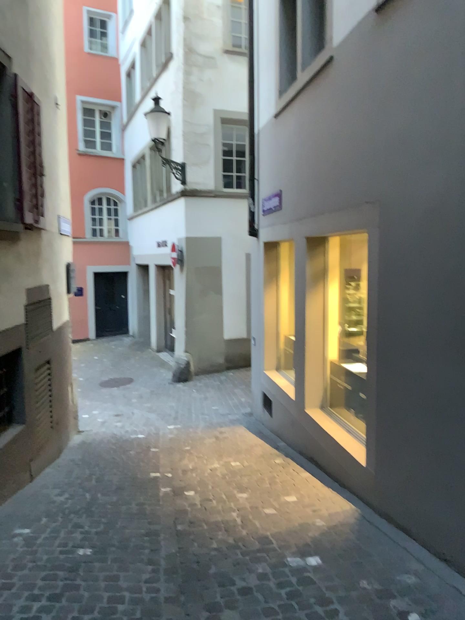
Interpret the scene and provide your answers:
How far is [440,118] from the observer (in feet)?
8.86

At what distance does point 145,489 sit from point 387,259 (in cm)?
266

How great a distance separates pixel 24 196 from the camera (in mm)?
4414

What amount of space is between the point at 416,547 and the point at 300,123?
12.1ft

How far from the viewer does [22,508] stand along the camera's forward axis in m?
3.75

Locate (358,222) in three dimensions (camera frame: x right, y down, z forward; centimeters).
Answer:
(96, -61, 391)

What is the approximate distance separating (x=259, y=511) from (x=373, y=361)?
1371 mm

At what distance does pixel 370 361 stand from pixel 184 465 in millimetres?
2230

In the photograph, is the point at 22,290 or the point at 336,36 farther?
the point at 22,290

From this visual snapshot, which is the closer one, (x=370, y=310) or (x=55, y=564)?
(x=55, y=564)

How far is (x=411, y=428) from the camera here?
306 centimetres

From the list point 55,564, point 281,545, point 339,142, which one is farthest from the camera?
point 339,142

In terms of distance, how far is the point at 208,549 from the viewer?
3.13 m

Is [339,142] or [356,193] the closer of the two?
[356,193]

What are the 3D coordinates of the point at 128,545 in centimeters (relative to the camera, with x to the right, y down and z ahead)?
(-64, 150, 321)

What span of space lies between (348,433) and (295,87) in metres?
3.21

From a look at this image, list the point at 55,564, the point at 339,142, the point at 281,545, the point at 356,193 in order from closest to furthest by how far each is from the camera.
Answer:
the point at 55,564 → the point at 281,545 → the point at 356,193 → the point at 339,142

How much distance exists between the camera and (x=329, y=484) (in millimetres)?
4223

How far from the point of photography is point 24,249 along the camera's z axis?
4.27 metres

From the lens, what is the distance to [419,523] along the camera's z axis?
303cm

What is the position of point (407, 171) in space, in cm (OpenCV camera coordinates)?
(104, -78, 306)

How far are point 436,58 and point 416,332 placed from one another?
4.90 feet

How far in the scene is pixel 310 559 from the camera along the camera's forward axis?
2.92m
